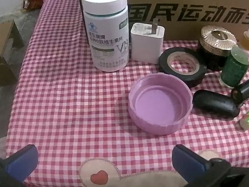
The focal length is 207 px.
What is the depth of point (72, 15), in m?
0.381
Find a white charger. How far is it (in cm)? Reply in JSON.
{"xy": [147, 42], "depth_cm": 25.8}
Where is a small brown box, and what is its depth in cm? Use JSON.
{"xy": [0, 52], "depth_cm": 79.7}
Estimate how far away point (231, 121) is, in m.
0.222
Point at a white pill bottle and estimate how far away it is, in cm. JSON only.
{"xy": [105, 30], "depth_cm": 22.7}
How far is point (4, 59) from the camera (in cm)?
83.3
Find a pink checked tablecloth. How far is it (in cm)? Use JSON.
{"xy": [61, 108], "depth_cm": 25.4}
